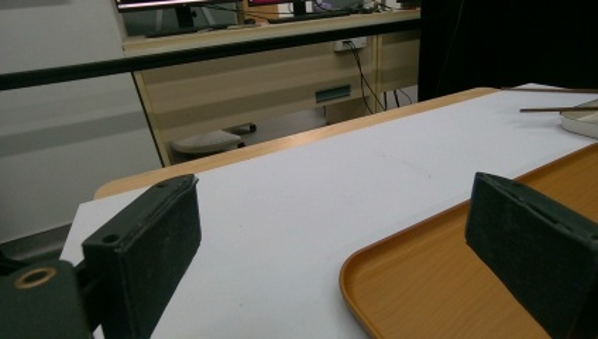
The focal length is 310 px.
Please tell me the depth of point [233, 263] as seen from the camera. about 0.247m
In terms of depth, which comes first from the camera: the wooden tray at [453, 283] or point [162, 161]? the wooden tray at [453, 283]
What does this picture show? A robot gripper's two dark fingers are held over a table with a white surface and a brown wood-look tray, with desks and cables in the background.
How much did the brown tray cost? I can't tell its price from the photo.
Compute the norm of the vector from point [233, 263] to point [186, 226]. about 0.175m
Length of the straight line joining point [394, 76] and the wooden tray at [453, 283]? about 1.661m
